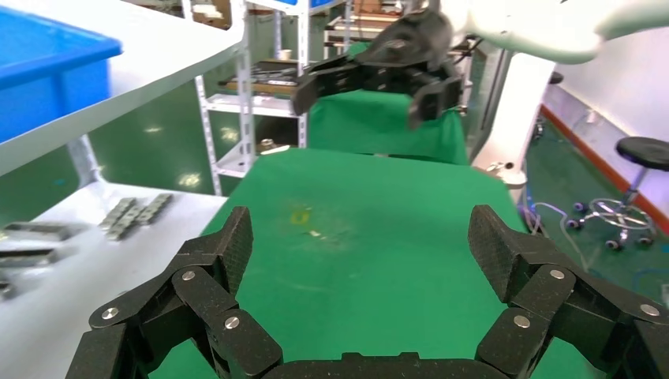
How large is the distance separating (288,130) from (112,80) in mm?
2333

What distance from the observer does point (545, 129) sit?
3310mm

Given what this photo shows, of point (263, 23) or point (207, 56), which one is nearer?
point (207, 56)

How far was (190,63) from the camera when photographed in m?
0.53

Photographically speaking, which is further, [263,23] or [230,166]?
[263,23]

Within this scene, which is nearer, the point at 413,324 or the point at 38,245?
the point at 413,324

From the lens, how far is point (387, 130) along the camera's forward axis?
1341 mm

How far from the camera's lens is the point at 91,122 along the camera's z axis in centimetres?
35.4

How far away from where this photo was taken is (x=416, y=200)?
71.5cm

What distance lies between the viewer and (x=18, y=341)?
51.5cm

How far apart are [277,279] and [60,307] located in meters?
0.38

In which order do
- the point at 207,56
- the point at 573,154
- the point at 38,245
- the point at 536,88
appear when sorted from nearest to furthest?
the point at 207,56
the point at 38,245
the point at 536,88
the point at 573,154

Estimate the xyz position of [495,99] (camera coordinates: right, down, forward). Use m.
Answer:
(0.795, -0.469, 1.693)

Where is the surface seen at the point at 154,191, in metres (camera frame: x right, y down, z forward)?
(-0.467, -0.006, 0.880)

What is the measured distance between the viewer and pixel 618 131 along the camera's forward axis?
249.2 cm

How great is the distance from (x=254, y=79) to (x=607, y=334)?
1628mm

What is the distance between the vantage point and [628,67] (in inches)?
97.28

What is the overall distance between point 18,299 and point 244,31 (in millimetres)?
629

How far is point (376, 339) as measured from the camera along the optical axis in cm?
44.7

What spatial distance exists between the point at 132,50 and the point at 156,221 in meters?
0.40

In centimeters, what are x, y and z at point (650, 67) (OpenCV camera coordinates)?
(211.7, -84.9, 229.1)

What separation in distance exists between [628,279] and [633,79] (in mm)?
1559

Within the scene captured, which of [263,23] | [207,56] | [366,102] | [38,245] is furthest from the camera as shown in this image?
[263,23]
